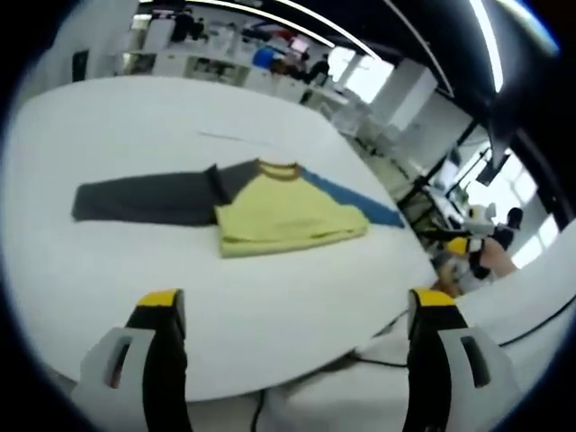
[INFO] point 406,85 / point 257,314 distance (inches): 185.3
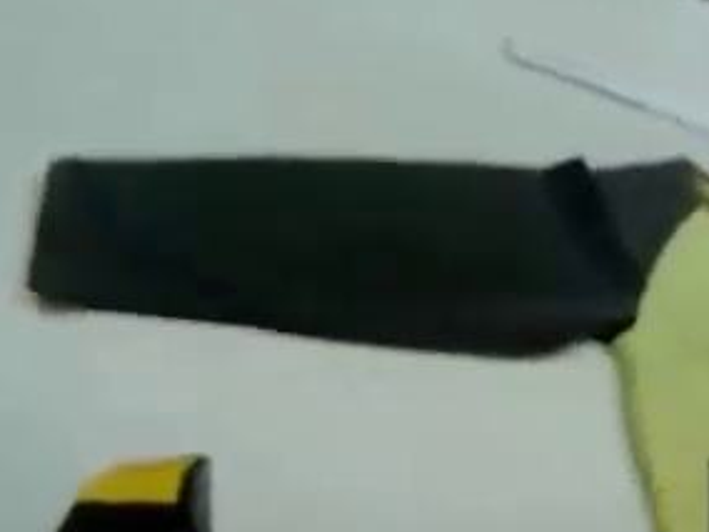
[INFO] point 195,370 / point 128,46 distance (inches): 9.4
